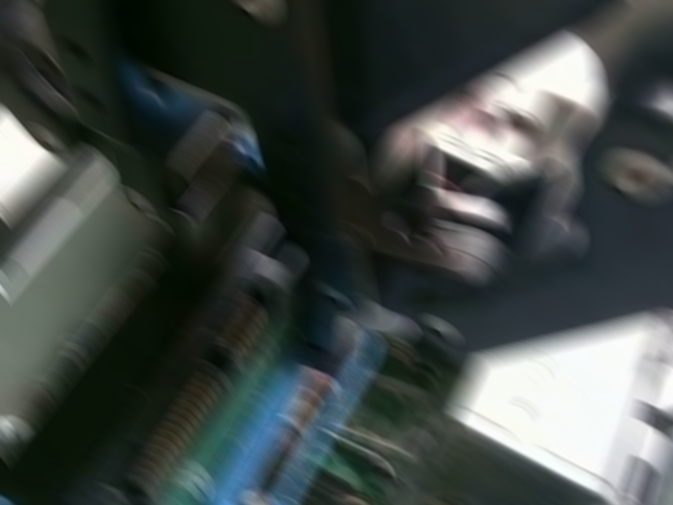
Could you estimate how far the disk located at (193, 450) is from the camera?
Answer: 12.4 cm.
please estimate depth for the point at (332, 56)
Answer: 7.0 cm.
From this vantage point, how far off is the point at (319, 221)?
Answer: 9.4 cm.
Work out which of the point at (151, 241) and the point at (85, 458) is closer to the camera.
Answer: The point at (85, 458).
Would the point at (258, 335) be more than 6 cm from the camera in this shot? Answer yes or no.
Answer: Yes.
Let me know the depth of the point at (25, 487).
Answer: 10.4 cm.
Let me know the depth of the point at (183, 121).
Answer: 11.2 cm.
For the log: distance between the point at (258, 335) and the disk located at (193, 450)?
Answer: 2.5 cm.
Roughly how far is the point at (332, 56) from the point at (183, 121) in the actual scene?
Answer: 4.9 cm.
